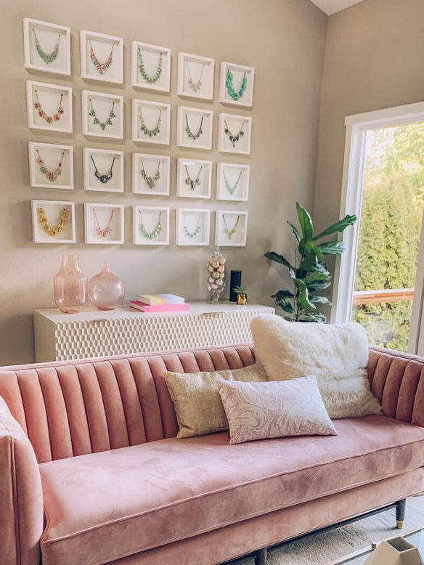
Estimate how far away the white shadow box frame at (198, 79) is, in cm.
364.5
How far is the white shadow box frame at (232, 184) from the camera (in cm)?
395.9
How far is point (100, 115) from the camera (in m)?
3.375
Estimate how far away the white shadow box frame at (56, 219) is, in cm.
333.2
